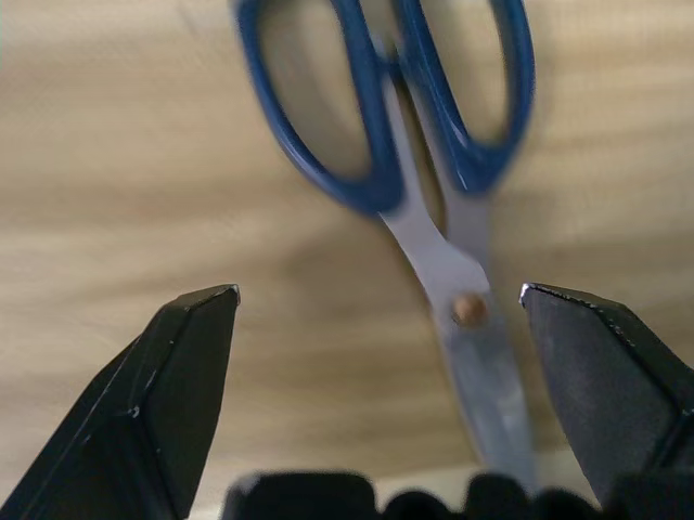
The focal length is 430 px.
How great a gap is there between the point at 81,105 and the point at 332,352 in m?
0.10

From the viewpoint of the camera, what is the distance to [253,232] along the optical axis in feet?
0.41

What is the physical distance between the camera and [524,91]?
13.2cm

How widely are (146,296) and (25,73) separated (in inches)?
2.90

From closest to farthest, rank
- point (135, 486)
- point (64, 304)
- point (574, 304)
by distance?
point (135, 486) → point (574, 304) → point (64, 304)

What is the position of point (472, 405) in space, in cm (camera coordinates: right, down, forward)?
(3.7, 4.2, 12.5)

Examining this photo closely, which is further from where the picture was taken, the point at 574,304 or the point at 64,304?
the point at 64,304

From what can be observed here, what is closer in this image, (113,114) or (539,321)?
(539,321)

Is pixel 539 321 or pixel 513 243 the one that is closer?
pixel 539 321

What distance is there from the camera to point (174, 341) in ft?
0.24

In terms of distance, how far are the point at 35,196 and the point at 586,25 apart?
7.09 inches

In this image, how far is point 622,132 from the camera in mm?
139

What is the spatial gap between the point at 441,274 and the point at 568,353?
1.76 inches

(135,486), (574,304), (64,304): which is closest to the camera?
(135,486)

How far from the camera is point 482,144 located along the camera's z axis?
130 millimetres

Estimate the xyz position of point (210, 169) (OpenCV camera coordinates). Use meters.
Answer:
(-0.040, -0.027, 0.126)

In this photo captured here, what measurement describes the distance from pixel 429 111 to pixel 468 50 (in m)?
0.03

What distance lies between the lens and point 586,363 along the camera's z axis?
0.268 ft

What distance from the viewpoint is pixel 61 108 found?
123mm

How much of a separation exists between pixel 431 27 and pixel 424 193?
0.173 ft

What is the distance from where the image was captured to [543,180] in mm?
135

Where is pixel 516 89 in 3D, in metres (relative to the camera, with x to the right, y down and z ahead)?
(0.053, -0.055, 0.134)

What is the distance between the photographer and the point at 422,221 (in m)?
0.13
